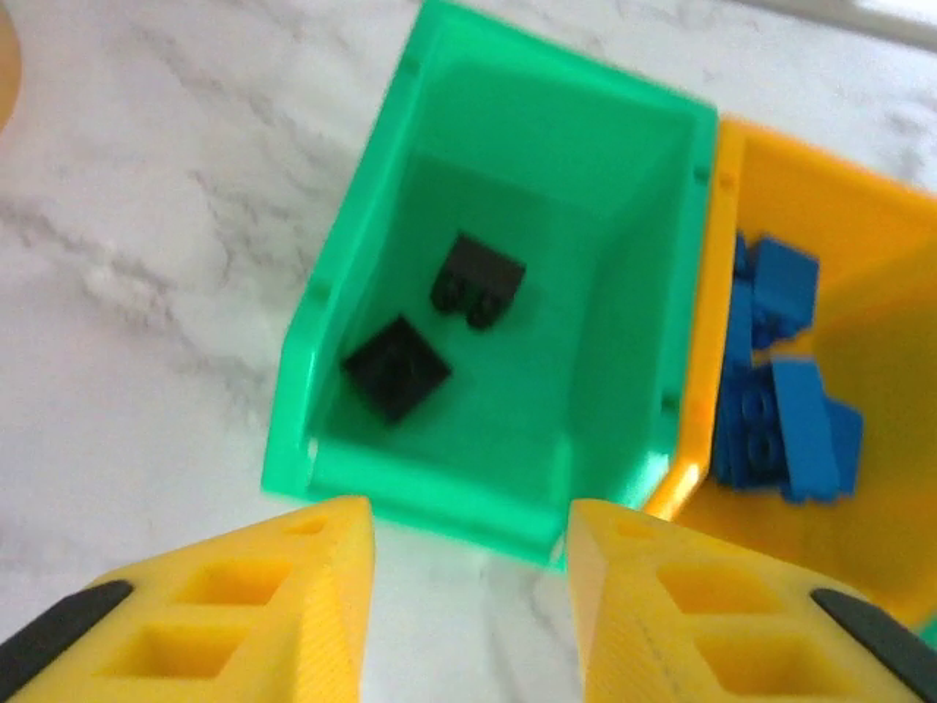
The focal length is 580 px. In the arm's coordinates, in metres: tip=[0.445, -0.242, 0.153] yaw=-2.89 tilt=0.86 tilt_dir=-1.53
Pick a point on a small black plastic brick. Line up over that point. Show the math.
Small black plastic brick: pixel (396, 366)
Spot straight below the gripper: (394, 531)
Error right in the picture ≈ -0.002 m
Error up in the picture ≈ 0.060 m
Picture right, in the arm's axes = (cos(yaw), sin(yaw)) = (cos(-2.89), sin(-2.89)) = (-0.969, -0.249)
Picture up, in the arm's axes = (-sin(yaw), cos(yaw)) = (0.249, -0.969)
Move = error right * picture right + error up * picture up = -0.002 * (-0.969, -0.249) + 0.060 * (0.249, -0.969) = (0.017, -0.058) m
Goal = tip + move = (0.445, -0.242) + (0.017, -0.058) = (0.462, -0.300) m
Length of the move = sqrt(0.017^2 + (-0.058)^2) = 0.060 m
Already lined up (within 0.02 m)? 0.060 >= 0.02, so no
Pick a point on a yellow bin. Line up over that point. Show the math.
Yellow bin: pixel (870, 227)
Spot straight below the gripper: (394, 531)
Error right in the picture ≈ 0.194 m
Error up in the picture ≈ 0.128 m
Picture right, in the arm's axes = (cos(yaw), sin(yaw)) = (cos(-2.89), sin(-2.89)) = (-0.969, -0.249)
Picture up, in the arm's axes = (-sin(yaw), cos(yaw)) = (0.249, -0.969)
Move = error right * picture right + error up * picture up = 0.194 * (-0.969, -0.249) + 0.128 * (0.249, -0.969) = (-0.156, -0.172) m
Goal = tip + move = (0.445, -0.242) + (-0.156, -0.172) = (0.289, -0.414) m
Length of the move = sqrt((-0.156)^2 + (-0.172)^2) = 0.232 m
Already lined up (within 0.02 m)? 0.232 >= 0.02, so no
